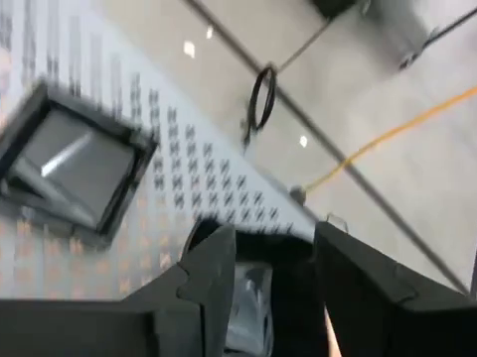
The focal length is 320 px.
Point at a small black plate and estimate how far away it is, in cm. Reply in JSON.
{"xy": [55, 177], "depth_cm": 14.9}
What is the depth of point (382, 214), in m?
1.783
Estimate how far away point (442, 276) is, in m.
1.895
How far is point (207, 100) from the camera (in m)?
1.430
